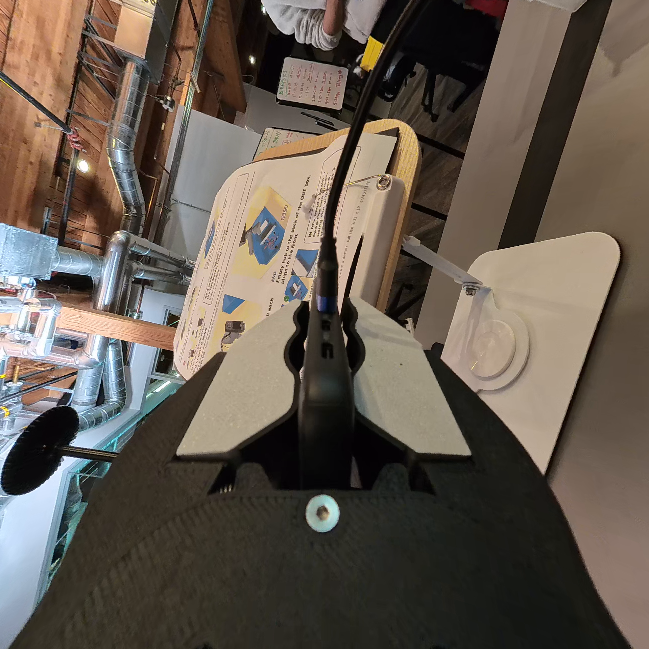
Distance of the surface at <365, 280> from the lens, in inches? 8.0 inches
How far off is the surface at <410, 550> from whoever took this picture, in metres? 0.045 metres
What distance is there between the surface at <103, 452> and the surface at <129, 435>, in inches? 120.8 inches
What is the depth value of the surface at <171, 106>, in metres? 2.947 metres
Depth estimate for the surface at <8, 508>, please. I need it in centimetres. 234.7 centimetres
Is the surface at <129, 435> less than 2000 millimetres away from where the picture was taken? no
